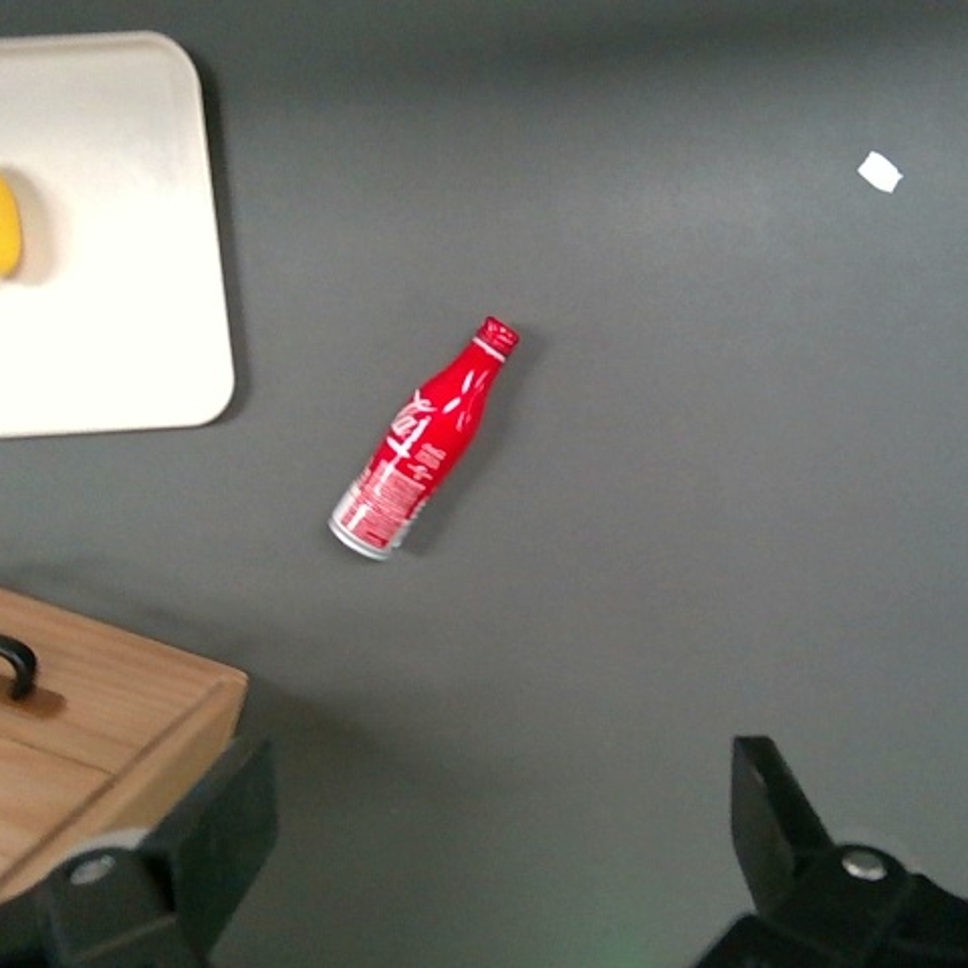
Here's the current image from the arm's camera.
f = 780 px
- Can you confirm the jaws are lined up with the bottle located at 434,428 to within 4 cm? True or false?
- False.
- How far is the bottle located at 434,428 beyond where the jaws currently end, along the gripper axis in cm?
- 37.9 cm.
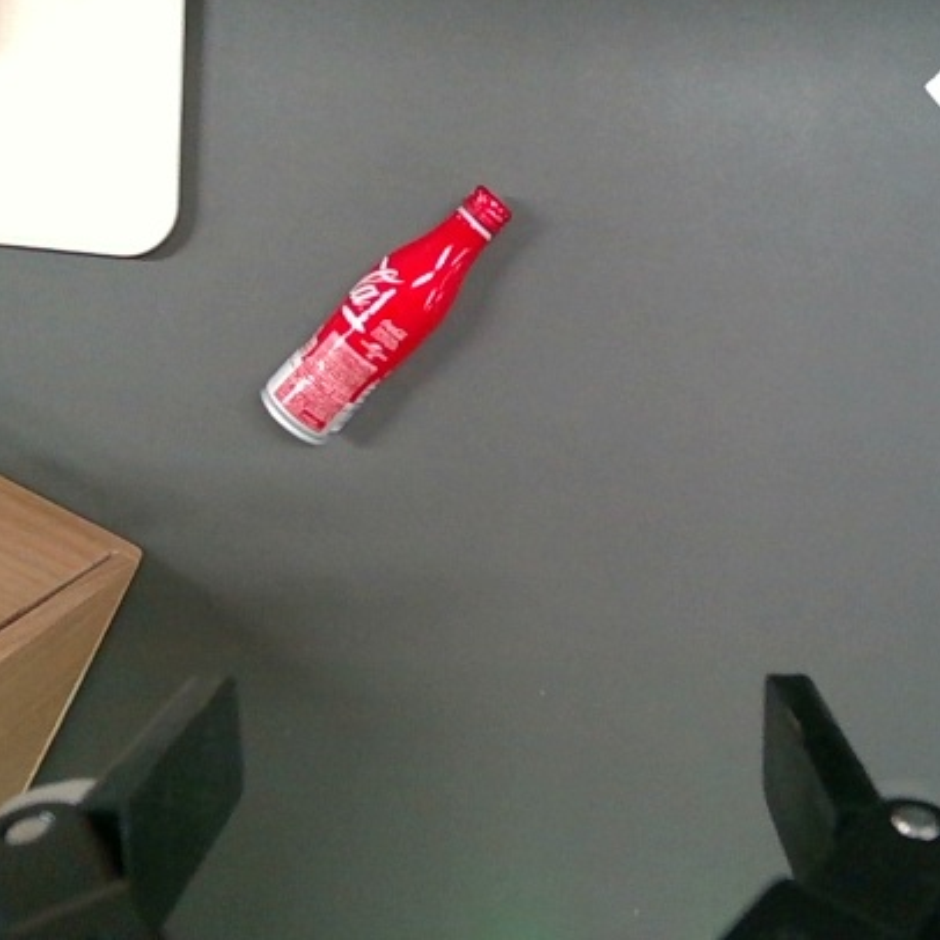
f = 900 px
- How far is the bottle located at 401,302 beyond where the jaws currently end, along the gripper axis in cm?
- 37.7 cm.
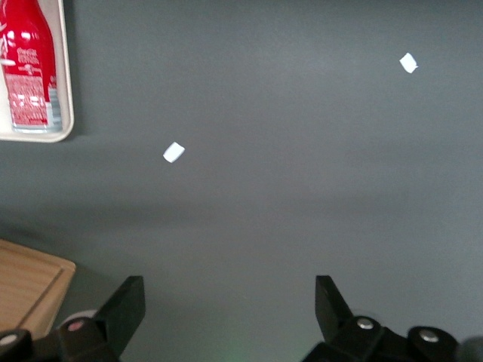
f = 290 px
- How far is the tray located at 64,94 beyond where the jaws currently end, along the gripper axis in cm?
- 23.9 cm.
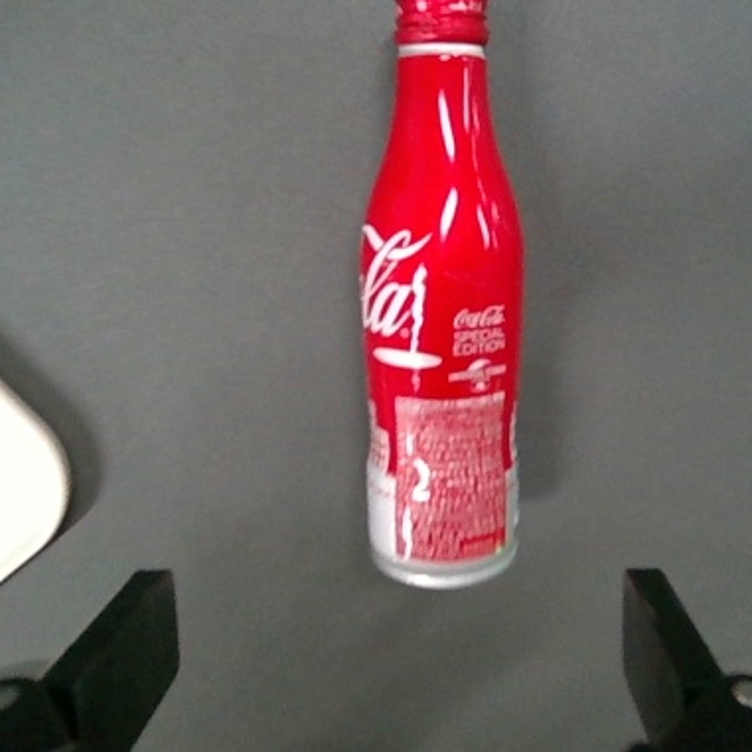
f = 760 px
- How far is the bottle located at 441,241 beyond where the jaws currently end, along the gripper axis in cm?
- 7.3 cm.
